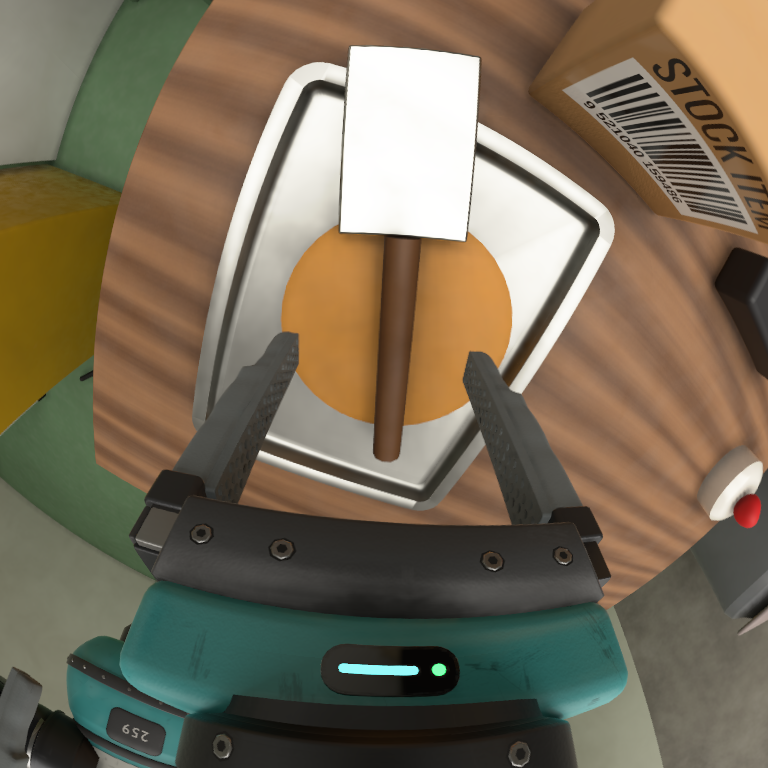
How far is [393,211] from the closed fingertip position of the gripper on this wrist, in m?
0.077

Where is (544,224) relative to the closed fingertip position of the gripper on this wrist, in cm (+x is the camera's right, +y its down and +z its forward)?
(10.2, -8.8, 2.4)

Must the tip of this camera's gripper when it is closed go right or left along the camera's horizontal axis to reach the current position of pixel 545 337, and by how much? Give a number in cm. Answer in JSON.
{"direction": "right", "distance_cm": 10.7}

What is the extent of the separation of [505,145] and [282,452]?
0.873 feet

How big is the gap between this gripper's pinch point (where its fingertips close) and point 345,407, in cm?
8.7

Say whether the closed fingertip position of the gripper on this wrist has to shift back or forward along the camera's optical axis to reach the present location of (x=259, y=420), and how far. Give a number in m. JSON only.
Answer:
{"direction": "back", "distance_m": 0.058}

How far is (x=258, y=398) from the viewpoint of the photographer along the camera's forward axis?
111 mm

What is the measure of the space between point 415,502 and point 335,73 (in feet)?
1.032

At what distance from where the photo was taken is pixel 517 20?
123 millimetres

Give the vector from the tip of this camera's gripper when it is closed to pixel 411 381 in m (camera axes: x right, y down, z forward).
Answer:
(0.019, 0.011, 0.067)

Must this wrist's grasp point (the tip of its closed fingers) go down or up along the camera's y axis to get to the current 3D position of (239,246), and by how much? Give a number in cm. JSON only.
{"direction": "up", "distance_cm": 6.9}

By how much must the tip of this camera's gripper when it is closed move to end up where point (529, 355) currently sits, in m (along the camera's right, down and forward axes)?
(0.098, -0.006, 0.054)

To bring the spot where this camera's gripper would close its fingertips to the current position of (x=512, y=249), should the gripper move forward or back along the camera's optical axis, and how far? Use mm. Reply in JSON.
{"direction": "forward", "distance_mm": 33}

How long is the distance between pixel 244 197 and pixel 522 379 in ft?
0.696

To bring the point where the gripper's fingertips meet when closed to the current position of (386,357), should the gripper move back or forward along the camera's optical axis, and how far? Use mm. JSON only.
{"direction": "forward", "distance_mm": 38}

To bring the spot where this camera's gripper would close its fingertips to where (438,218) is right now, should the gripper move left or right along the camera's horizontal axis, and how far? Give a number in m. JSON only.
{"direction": "right", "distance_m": 0.029}

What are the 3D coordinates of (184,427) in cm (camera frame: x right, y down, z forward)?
(-17.7, 3.8, 27.6)

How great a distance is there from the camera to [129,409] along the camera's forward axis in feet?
0.879

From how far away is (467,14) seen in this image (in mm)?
125

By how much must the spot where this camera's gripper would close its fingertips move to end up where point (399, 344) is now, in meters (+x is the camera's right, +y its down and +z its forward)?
(0.009, -0.010, 0.032)
